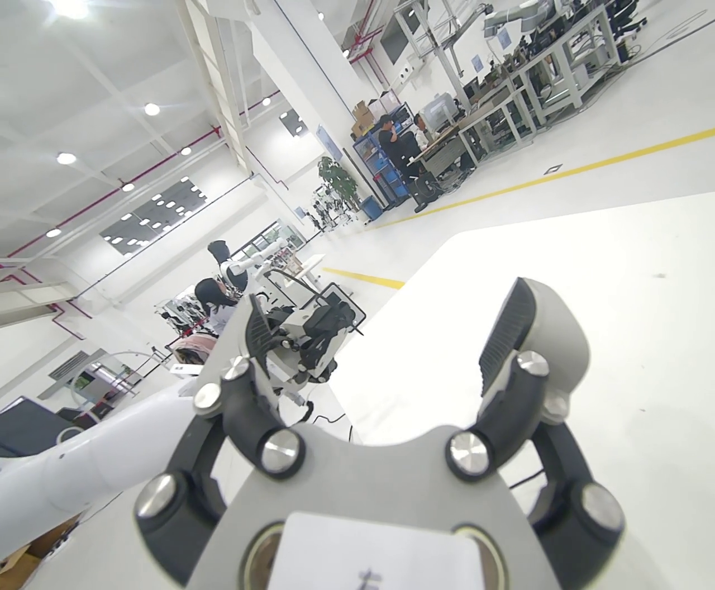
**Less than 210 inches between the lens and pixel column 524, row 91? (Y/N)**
Y

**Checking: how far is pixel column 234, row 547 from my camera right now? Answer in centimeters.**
Approximately 4.5 centimeters

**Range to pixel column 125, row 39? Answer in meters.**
Approximately 3.341 meters

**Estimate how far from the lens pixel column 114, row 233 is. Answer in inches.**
Approximately 197.3 inches

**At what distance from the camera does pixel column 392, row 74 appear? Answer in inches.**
Approximately 221.1 inches

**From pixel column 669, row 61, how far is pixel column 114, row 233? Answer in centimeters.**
Approximately 868.2 centimeters

